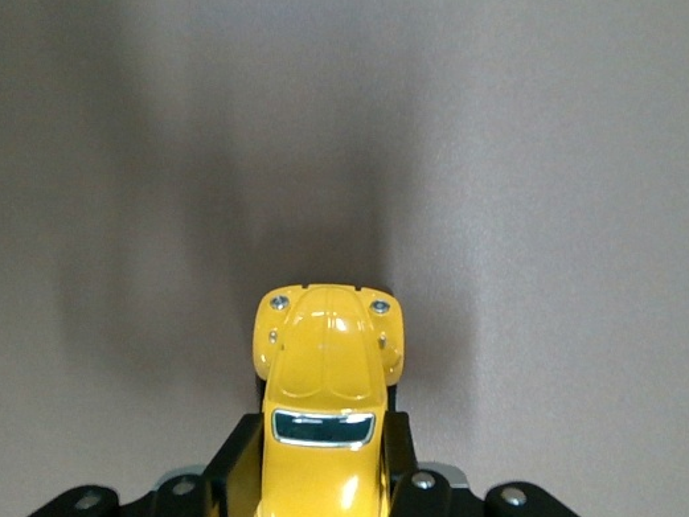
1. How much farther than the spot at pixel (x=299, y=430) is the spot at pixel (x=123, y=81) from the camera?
2.2 cm
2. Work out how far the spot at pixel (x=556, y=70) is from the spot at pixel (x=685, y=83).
4.2 cm
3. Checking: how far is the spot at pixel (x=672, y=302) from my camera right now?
16.6 cm
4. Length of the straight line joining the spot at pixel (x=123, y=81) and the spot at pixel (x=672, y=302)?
19.2 cm
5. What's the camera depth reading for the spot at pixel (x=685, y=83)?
15.7 cm
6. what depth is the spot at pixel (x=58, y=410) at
17.4 cm
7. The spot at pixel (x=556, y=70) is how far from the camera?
15.8 cm
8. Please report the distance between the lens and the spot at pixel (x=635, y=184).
16.2 cm
